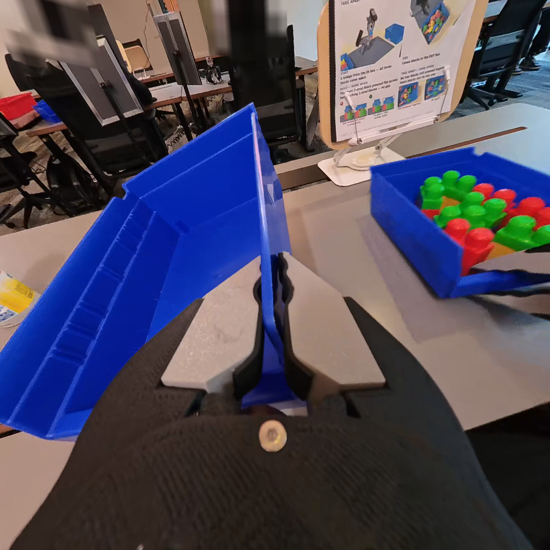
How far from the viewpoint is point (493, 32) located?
2.032 meters

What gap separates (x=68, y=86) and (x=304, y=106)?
1702 millimetres

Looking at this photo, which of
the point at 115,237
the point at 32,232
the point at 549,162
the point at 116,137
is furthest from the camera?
the point at 116,137

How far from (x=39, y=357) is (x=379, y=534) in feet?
0.788

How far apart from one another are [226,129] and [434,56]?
490mm

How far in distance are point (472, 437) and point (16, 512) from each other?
2.068 feet

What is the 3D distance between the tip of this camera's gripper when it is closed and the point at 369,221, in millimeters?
434

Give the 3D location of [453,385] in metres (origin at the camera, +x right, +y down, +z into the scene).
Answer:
(0.227, 0.140, 0.294)

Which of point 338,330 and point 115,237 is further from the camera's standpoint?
point 115,237

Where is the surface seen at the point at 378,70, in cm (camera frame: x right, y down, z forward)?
(20.1, -39.8, 44.9)

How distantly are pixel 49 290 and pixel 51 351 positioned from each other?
0.051 m

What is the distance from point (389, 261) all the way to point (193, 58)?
5.608 ft

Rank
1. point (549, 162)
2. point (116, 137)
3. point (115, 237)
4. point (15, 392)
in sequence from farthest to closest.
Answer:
1. point (116, 137)
2. point (549, 162)
3. point (115, 237)
4. point (15, 392)

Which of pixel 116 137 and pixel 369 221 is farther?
pixel 116 137

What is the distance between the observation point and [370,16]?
39.8cm

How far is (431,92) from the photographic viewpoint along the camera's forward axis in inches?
19.65

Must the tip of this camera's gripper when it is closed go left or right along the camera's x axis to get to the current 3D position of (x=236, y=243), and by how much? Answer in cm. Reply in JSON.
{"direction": "left", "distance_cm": 5.0}

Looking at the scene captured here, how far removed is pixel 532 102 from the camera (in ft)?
8.251

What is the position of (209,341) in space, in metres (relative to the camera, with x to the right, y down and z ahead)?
(-0.022, 0.022, 0.076)

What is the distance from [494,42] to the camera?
2.099 metres

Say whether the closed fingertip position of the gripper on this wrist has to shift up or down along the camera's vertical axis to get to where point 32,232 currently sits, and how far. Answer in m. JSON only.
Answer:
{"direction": "up", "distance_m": 0.112}

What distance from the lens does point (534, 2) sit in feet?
6.383

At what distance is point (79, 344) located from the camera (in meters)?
0.201

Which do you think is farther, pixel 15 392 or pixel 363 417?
pixel 15 392

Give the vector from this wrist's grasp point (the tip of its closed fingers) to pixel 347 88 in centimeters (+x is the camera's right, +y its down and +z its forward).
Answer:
(14.4, -35.2, 30.2)

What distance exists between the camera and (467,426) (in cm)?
26.6

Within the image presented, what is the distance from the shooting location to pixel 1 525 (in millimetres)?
267
